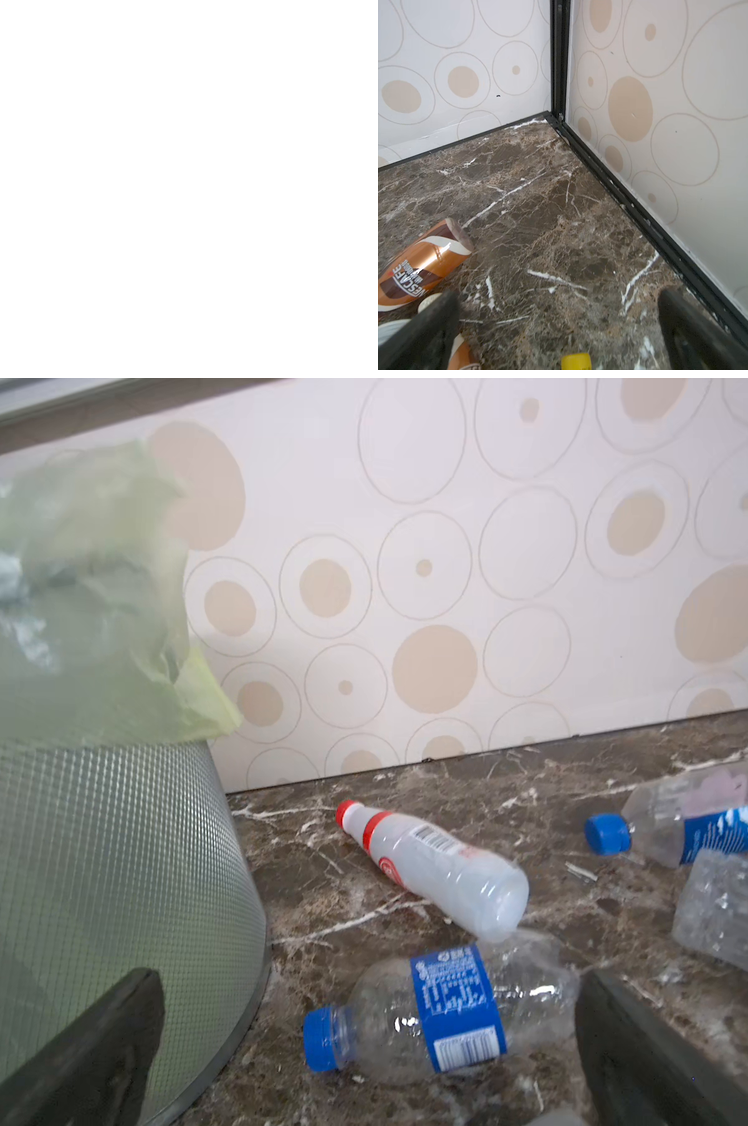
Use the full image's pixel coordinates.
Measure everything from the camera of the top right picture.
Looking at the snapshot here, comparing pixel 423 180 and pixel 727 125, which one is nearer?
pixel 727 125

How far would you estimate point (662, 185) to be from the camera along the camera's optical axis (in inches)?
14.12

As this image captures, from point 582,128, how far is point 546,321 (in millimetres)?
393

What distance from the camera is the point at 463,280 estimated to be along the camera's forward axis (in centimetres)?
28.0

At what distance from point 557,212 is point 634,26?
28.1cm

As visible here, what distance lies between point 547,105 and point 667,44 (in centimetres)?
32.8

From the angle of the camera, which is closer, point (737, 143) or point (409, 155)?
point (737, 143)

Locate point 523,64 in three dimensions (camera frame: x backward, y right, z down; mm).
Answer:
(-445, -86, -245)

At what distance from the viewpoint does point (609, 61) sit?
0.36m

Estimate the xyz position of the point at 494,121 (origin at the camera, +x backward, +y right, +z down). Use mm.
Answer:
(-494, -165, -143)

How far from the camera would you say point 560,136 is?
0.47 metres

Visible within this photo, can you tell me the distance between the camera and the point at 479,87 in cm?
42.9

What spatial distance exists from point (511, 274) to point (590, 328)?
0.12 metres

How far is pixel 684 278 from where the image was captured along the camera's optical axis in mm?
297

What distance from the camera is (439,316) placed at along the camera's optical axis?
81 mm

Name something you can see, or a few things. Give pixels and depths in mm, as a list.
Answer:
- brown coffee bottle (413, 275): 234 mm

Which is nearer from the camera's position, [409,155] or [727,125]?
[727,125]

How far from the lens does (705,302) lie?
280 mm
